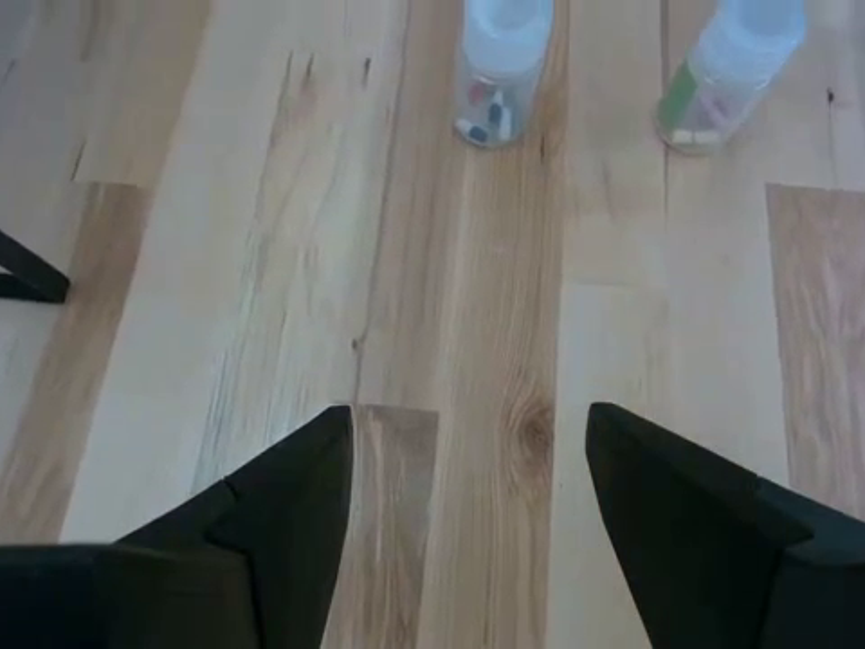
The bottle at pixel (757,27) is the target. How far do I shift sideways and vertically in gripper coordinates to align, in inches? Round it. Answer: Move the gripper 4 inches right and 3 inches up.
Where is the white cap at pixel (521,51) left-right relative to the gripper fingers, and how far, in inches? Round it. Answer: That's 1 inch right.
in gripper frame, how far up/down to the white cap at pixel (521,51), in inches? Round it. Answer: Go 3 inches up.
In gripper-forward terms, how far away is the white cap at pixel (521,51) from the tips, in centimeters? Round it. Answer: Approximately 14 centimeters.
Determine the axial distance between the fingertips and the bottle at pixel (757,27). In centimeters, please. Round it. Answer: 13 centimeters more.
